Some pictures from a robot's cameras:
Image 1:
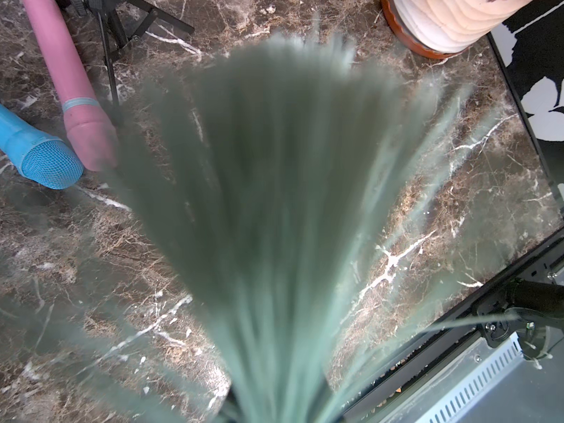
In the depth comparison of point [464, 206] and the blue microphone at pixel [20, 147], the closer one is the blue microphone at pixel [20, 147].
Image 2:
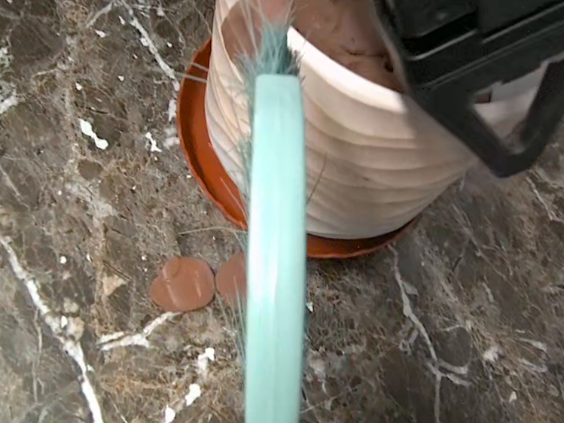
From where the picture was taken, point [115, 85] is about 404 mm away.
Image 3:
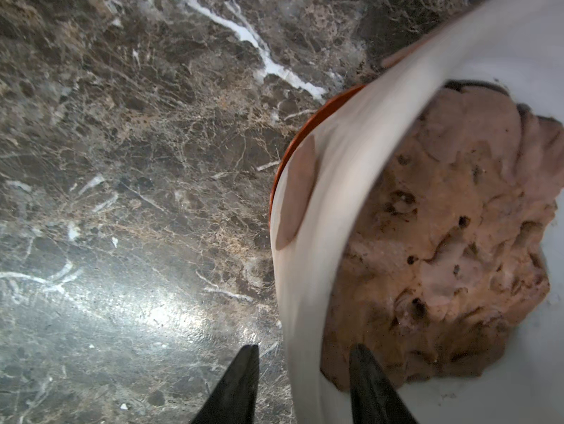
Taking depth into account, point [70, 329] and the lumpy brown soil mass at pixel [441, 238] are 306 mm apart.
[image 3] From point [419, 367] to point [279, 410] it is 188 mm.
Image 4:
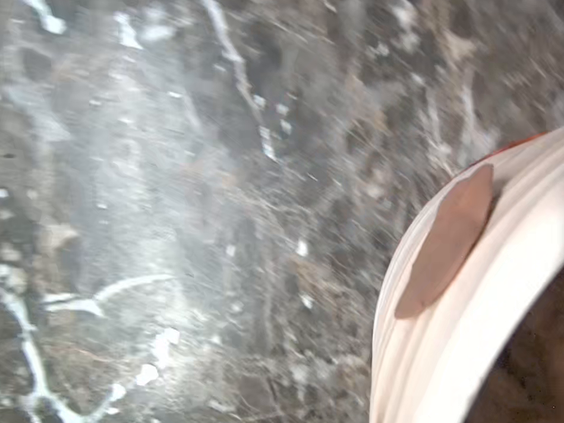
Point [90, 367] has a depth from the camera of 263 mm.
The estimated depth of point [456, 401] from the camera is 56 mm.
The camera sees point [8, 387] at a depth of 273 mm.
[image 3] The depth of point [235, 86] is 208 mm.
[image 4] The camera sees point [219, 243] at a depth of 245 mm.
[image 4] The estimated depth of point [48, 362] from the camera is 267 mm.
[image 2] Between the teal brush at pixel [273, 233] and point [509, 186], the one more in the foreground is the teal brush at pixel [273, 233].
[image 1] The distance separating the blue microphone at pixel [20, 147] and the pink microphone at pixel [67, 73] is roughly 90 mm.
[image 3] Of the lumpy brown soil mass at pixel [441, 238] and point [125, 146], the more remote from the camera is point [125, 146].
